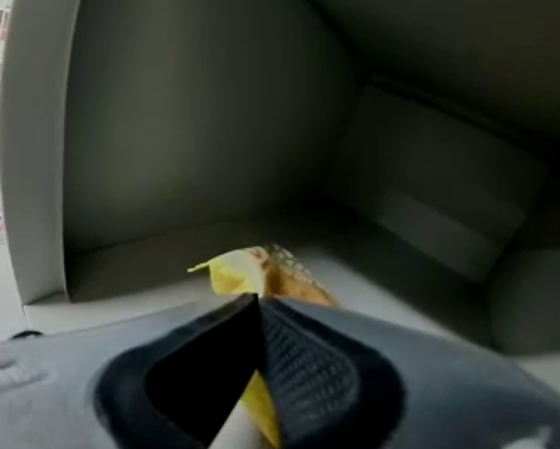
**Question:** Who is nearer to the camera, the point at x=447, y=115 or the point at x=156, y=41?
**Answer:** It's the point at x=156, y=41.

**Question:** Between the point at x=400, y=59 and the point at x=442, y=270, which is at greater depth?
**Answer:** The point at x=442, y=270 is more distant.

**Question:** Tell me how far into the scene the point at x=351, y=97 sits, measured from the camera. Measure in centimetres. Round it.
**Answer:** 32 cm or so.

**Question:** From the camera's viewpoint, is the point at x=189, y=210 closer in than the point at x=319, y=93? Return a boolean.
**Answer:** true

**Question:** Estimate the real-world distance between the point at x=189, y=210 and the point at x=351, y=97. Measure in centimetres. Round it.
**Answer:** Just about 27 cm.

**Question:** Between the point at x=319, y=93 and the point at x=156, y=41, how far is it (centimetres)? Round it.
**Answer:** Roughly 19 cm in a straight line.

